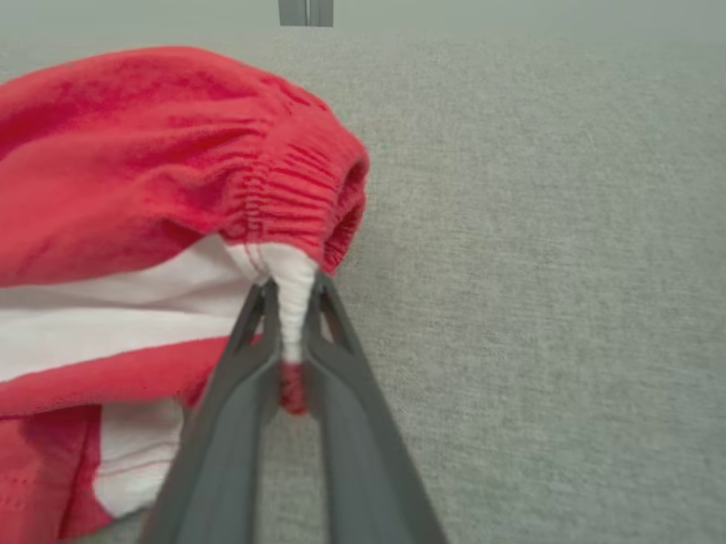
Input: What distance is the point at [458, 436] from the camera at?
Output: Maybe 144mm.
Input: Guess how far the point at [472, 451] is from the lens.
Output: Roughly 142mm from the viewpoint.
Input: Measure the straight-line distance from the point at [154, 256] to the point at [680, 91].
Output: Close to 294mm.
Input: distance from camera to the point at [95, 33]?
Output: Depth: 315mm.
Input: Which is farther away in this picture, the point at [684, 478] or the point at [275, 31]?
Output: It would be the point at [275, 31].
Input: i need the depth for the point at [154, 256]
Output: About 113mm from the camera.
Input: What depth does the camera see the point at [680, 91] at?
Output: Depth: 276mm.
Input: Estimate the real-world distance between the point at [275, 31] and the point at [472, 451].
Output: My estimate is 301mm.
